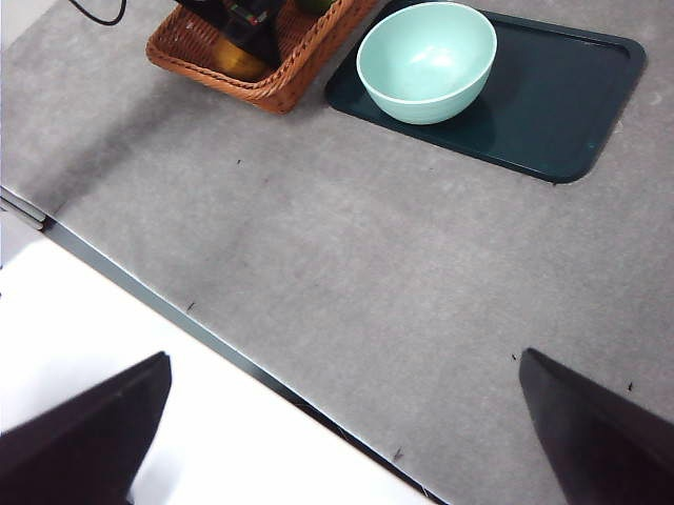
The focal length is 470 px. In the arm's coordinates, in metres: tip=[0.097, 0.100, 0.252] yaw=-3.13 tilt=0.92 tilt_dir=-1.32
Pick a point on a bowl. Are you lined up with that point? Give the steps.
Bowl: pixel (424, 60)
Spot straight below the gripper: (447, 462)
Error right in the picture ≈ 0.016 m, ignoring height (the point only appears left of the landing spot because of the viewpoint)
Error up in the picture ≈ 0.359 m
Picture right, in the arm's axes = (cos(yaw), sin(yaw)) = (cos(-3.13), sin(-3.13)) = (-1.000, -0.012)
Picture up, in the arm's axes = (-sin(yaw), cos(yaw)) = (0.012, -1.000)
Move = error right × picture right + error up × picture up = 0.016 × (-1.000, -0.012) + 0.359 × (0.012, -1.000) = (-0.012, -0.359) m
New position = tip + move = (0.097, 0.100) + (-0.012, -0.359) = (0.085, -0.259) m
Length of the move = √((-0.012)² + (-0.359)²) = 0.359 m
Lined up (within 0.02 m)? 0.359 ≥ 0.02, so no
